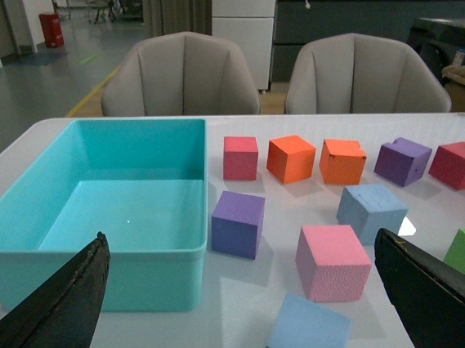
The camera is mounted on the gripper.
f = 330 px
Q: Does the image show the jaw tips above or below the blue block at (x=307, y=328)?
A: Above
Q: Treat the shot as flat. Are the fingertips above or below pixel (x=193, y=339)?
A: Above
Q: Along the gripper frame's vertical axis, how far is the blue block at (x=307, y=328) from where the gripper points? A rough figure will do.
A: Down 0.19 meters
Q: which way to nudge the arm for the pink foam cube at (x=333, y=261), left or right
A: Right
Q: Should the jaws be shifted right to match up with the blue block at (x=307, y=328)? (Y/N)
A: Y
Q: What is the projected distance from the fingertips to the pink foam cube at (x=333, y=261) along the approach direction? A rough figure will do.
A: Approx. 0.16 meters
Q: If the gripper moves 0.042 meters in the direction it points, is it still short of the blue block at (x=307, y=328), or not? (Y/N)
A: Y
